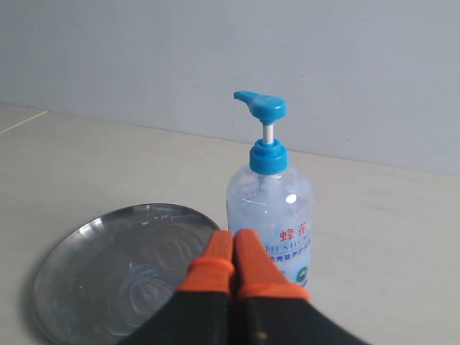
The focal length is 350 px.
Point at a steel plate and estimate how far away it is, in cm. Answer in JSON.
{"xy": [117, 269], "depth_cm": 50.7}
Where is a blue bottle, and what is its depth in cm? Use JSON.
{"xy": [269, 193], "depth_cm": 33.5}
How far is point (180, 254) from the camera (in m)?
0.522
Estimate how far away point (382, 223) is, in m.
0.546
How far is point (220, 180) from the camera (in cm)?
67.6
